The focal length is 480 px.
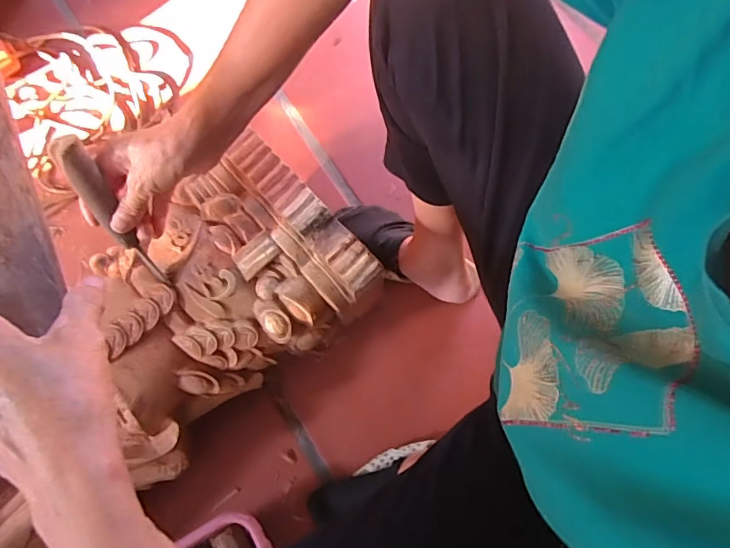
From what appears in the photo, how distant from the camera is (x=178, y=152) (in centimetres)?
39.0

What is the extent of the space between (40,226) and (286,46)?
0.211 metres

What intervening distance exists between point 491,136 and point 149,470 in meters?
0.499

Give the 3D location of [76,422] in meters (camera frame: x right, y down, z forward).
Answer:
(-0.135, 0.070, 0.224)

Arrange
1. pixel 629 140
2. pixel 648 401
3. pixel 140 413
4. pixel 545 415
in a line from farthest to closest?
pixel 140 413 > pixel 545 415 > pixel 629 140 > pixel 648 401

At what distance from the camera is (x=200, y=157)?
0.401 meters

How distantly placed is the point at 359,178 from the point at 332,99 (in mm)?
140

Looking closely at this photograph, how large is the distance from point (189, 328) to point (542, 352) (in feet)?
1.215

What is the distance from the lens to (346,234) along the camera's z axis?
0.513 meters

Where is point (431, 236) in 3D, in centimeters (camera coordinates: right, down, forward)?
(7.9, -4.4, 57.1)

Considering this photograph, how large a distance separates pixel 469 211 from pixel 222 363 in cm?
31.1

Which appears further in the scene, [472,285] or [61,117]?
[61,117]

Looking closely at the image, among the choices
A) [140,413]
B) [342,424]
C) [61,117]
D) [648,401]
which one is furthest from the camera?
[61,117]

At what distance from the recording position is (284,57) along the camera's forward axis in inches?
14.51

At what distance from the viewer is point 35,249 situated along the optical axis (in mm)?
281

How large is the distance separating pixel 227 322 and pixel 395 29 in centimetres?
32.7

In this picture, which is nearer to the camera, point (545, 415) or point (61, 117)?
point (545, 415)

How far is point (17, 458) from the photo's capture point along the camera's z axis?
0.223 m

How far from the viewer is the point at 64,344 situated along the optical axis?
25.2 cm

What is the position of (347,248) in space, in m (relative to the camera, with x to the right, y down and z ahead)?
(-0.019, -0.027, 0.501)

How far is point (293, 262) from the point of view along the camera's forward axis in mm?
512

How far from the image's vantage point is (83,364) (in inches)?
9.67

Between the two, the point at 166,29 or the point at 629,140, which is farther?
the point at 166,29
